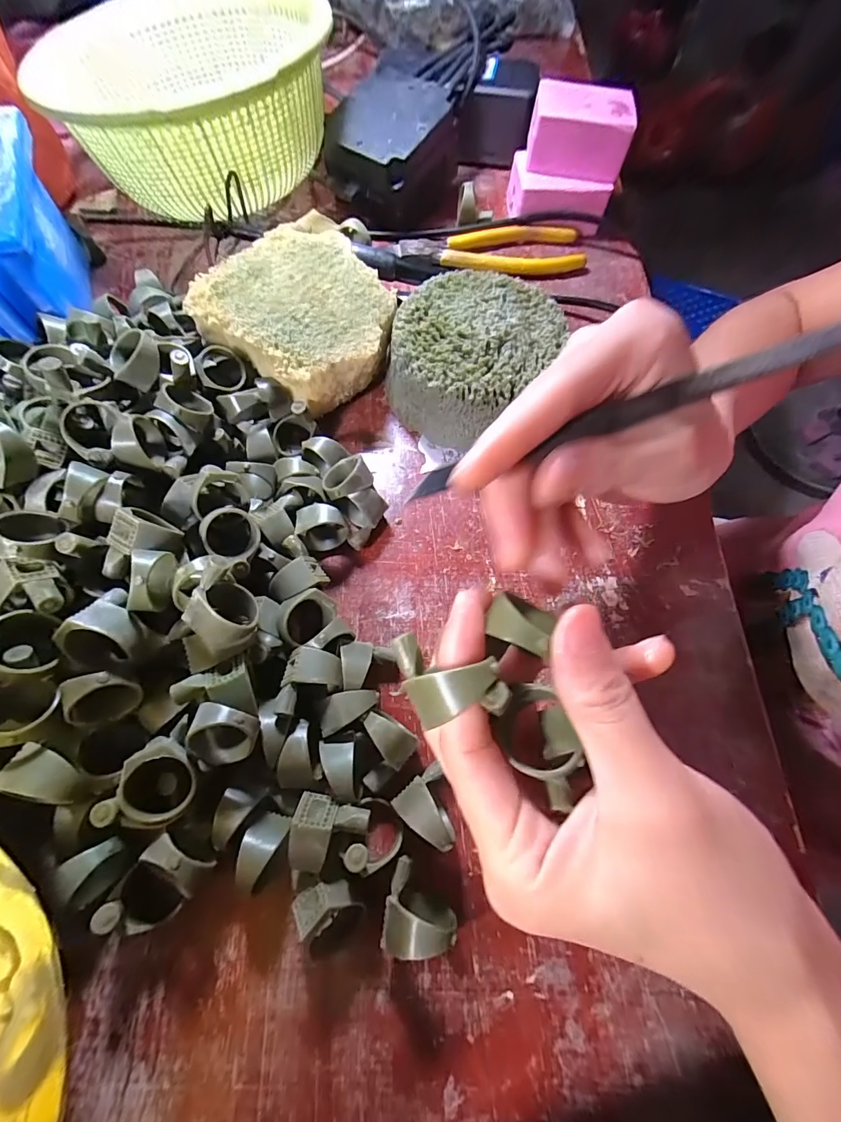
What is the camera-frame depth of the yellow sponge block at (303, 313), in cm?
26.5
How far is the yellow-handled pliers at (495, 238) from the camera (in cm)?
32.1
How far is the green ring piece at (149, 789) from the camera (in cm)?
15.6
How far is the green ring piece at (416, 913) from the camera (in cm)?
16.2
